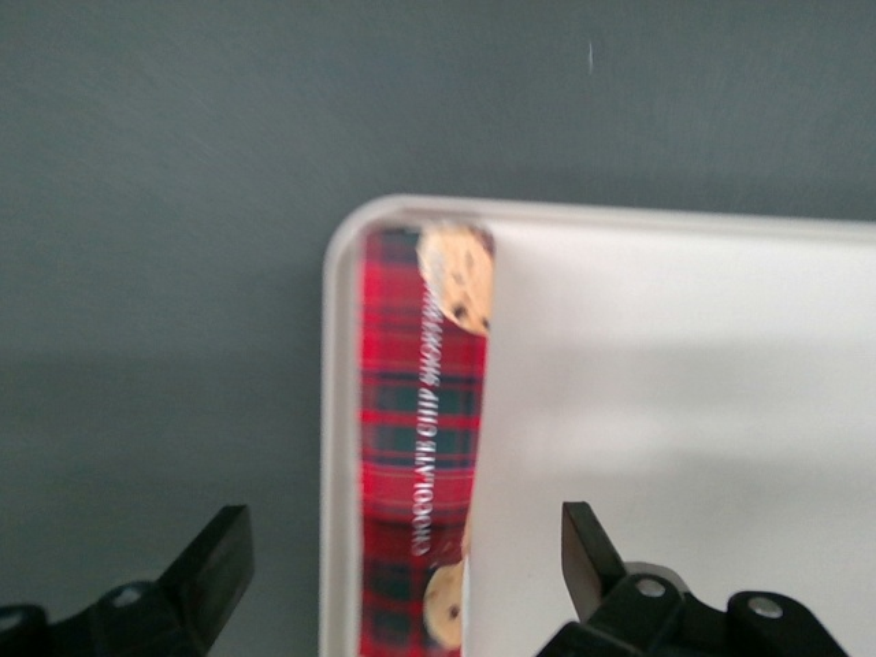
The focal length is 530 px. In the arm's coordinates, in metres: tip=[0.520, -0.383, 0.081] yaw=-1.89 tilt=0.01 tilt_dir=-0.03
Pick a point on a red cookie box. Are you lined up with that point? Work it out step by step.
Red cookie box: pixel (422, 453)
Going straight down, the gripper lands at: (407, 471)
Gap right in the picture ~ 0.005 m
Gap up in the picture ~ 0.007 m
Picture right, in the arm's axes = (cos(yaw), sin(yaw)) = (cos(-1.89), sin(-1.89)) = (-0.314, -0.949)
Picture up, in the arm's axes = (-sin(yaw), cos(yaw)) = (0.949, -0.314)
Move = gap right * picture right + gap up * picture up = 0.005 * (-0.314, -0.949) + 0.007 * (0.949, -0.314) = (0.005, -0.007) m
Goal = tip + move = (0.520, -0.383) + (0.005, -0.007) = (0.525, -0.390) m
Length of the move = sqrt(0.005**2 + (-0.007)**2) = 0.009 m
Lined up (within 0.02 m)? 0.009 < 0.02, so yes
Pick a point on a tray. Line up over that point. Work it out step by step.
Tray: pixel (657, 398)
Going straight down, the gripper lands at: (407, 471)
Gap right in the picture ~ 0.107 m
Gap up in the picture ~ 0.012 m
Picture right, in the arm's axes = (cos(yaw), sin(yaw)) = (cos(-1.89), sin(-1.89)) = (-0.314, -0.949)
Picture up, in the arm's axes = (-sin(yaw), cos(yaw)) = (0.949, -0.314)
Move = gap right * picture right + gap up * picture up = 0.107 * (-0.314, -0.949) + 0.012 * (0.949, -0.314) = (-0.022, -0.105) m
Goal = tip + move = (0.520, -0.383) + (-0.022, -0.105) = (0.498, -0.488) m
Length of the move = sqrt((-0.022)**2 + (-0.105)**2) = 0.107 m
Lined up before moving (within 0.02 m)? 0.107 >= 0.02, so no
